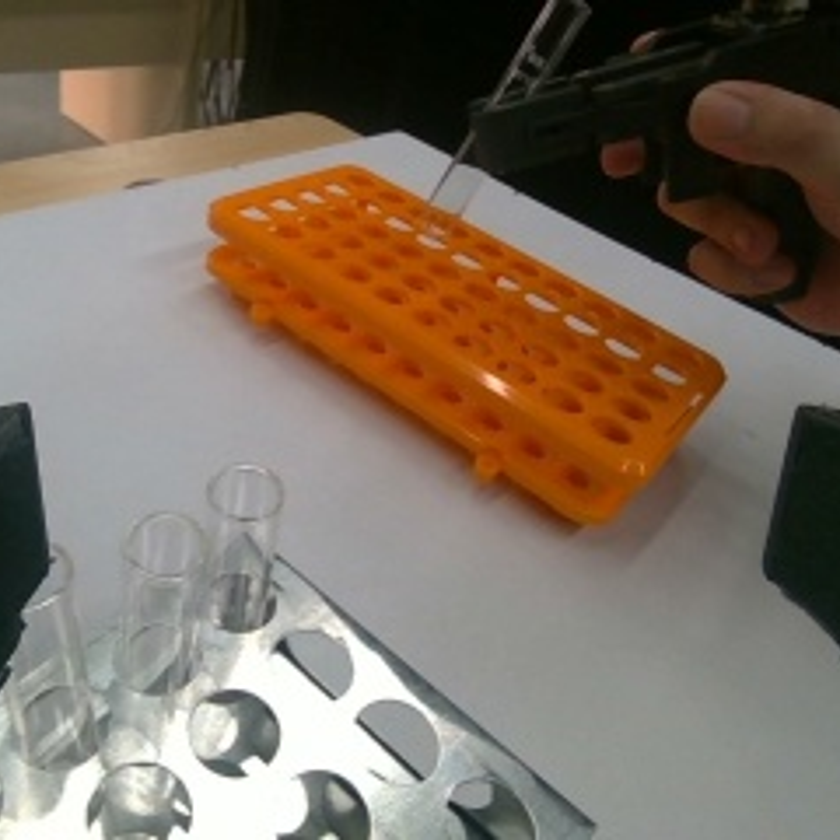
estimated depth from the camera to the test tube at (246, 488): 15.2 centimetres
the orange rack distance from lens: 32.2 centimetres
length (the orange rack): 23.9 centimetres
